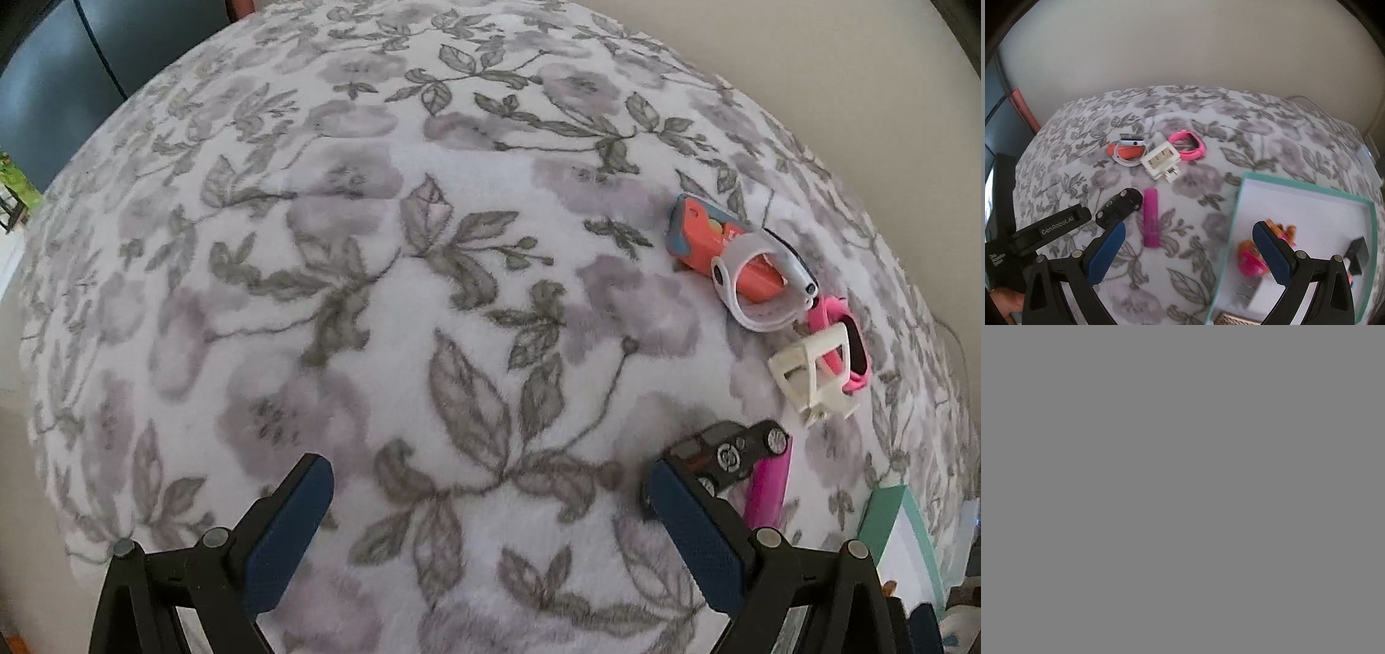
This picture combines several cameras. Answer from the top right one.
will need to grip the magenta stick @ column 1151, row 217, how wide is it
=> To fit around the magenta stick @ column 1151, row 217, the fingers should spread 20 mm.
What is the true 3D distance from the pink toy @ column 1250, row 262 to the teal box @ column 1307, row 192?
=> Taking depth into account, the pink toy @ column 1250, row 262 and the teal box @ column 1307, row 192 are 136 mm apart.
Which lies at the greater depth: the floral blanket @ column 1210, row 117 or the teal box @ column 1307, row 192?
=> From the camera's viewpoint, the farther of the floral blanket @ column 1210, row 117 and the teal box @ column 1307, row 192 is the floral blanket.
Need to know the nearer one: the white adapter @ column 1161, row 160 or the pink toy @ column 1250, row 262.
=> Of the white adapter @ column 1161, row 160 and the pink toy @ column 1250, row 262, the one in front from the camera's view is the pink toy.
